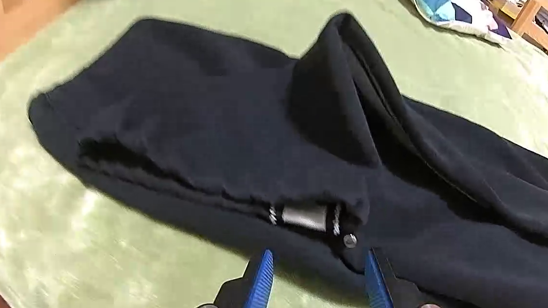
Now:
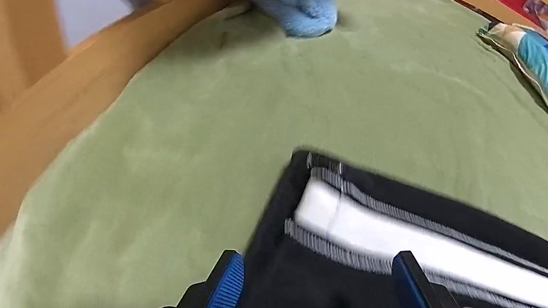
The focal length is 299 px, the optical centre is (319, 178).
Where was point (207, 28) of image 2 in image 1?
out of view
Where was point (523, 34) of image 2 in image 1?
out of view
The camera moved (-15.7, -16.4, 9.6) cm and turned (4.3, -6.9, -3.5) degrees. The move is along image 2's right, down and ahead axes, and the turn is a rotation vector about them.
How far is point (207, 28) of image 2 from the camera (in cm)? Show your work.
In image 1: out of view, so can't triangulate
Estimated depth ≈ 34.1 cm
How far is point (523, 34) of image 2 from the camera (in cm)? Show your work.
In image 1: out of view, so can't triangulate
Estimated depth ≈ 54.6 cm
